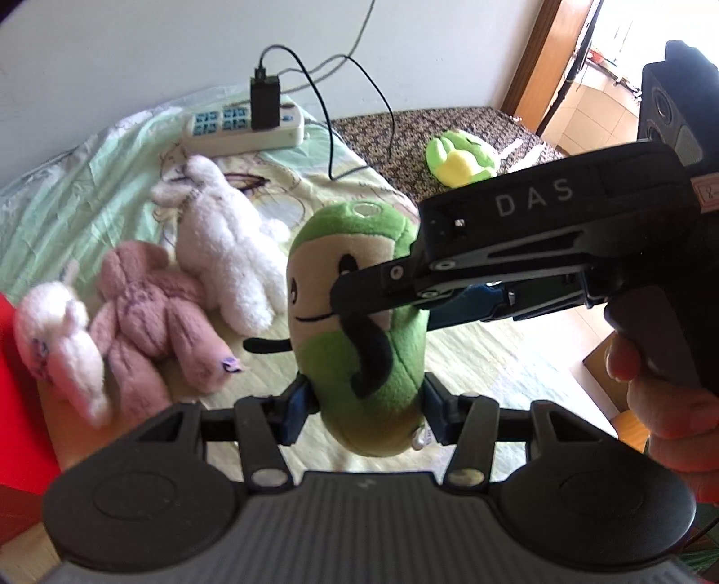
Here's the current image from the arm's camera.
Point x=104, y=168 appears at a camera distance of 35 cm.
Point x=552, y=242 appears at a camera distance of 8 cm.
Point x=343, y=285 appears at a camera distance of 13 cm.
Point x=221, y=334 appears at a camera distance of 25 cm.
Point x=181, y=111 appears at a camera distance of 45 cm.
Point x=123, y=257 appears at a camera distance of 21 cm.
